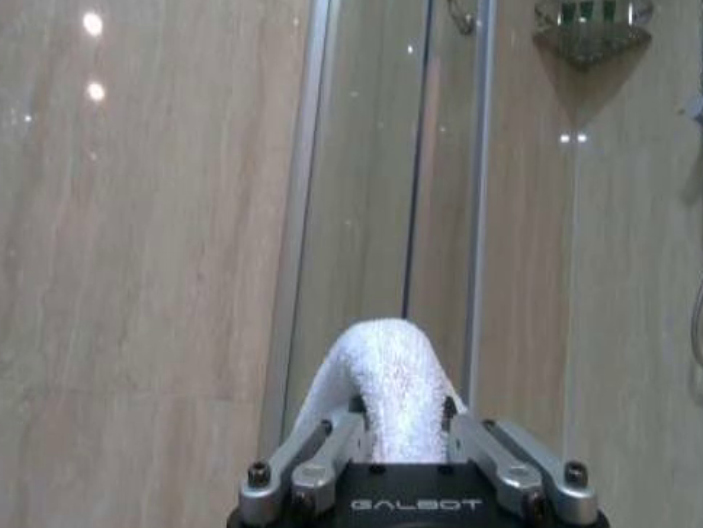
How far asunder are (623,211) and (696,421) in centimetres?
43.6

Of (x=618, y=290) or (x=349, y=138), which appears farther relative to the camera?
(x=618, y=290)

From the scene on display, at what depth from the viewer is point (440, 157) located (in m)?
0.574

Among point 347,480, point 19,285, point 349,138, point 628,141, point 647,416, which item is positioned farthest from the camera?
point 628,141

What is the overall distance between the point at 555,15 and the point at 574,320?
66.1cm

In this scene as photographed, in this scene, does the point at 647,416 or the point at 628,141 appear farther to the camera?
the point at 628,141

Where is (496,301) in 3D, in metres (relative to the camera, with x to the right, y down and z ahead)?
(0.370, 0.070, 1.180)

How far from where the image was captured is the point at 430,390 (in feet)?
0.607

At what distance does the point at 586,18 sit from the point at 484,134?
0.936 metres

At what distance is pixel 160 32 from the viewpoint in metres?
0.828

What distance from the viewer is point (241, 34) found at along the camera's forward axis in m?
0.896

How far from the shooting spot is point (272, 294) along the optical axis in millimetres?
901

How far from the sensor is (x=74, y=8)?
0.768 metres

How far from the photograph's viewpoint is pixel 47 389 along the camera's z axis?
0.730m

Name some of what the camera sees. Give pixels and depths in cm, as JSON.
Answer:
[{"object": "towel", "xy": [387, 400], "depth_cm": 18.3}]

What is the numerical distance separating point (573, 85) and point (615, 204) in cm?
31.7

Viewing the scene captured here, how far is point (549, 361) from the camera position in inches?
50.01

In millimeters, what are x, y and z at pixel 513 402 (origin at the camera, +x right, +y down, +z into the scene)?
(421, 266, 1196)
